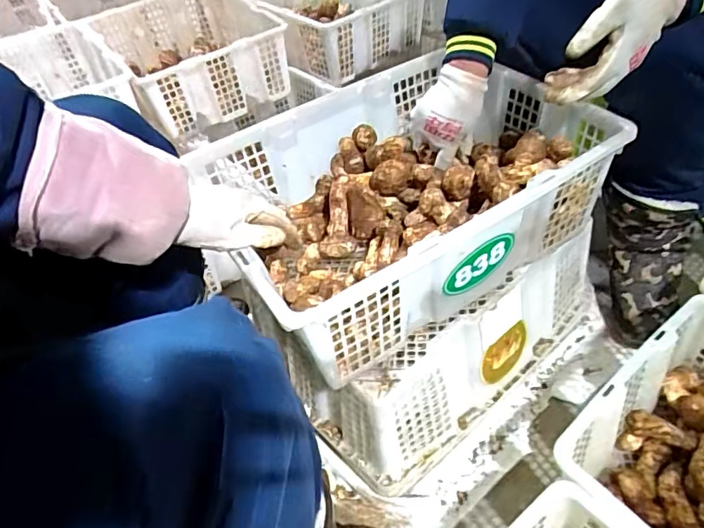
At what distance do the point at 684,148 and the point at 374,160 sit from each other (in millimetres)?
419

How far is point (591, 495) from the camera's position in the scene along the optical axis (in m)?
0.545

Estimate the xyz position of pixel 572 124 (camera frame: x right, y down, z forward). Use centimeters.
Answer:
(28.9, -18.3, 66.8)

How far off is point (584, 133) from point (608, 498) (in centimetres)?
43.0

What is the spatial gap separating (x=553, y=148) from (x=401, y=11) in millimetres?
743

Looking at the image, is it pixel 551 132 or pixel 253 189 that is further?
pixel 253 189

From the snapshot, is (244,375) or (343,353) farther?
(343,353)

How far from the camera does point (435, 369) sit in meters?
0.621

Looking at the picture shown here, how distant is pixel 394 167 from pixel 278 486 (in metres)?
0.502

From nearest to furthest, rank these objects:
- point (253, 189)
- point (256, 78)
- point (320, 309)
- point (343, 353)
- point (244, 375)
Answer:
point (244, 375), point (320, 309), point (343, 353), point (253, 189), point (256, 78)

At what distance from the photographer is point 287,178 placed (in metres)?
0.775

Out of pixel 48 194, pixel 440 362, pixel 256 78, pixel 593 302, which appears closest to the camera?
pixel 48 194

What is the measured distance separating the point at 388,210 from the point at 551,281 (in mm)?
255

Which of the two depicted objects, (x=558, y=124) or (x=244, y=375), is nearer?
(x=244, y=375)

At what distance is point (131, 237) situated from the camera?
0.453 metres

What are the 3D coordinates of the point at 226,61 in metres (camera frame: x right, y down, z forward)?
(-0.269, -0.436, 1.114)

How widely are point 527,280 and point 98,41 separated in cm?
115.5

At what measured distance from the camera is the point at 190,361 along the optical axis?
268mm

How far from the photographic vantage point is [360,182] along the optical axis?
74.5 centimetres

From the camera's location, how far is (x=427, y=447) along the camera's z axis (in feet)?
2.283

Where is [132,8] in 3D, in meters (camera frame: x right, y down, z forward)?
(-0.577, -0.672, 1.367)

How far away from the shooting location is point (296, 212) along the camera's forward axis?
30.97 inches

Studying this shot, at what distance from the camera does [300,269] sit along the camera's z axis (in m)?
0.710
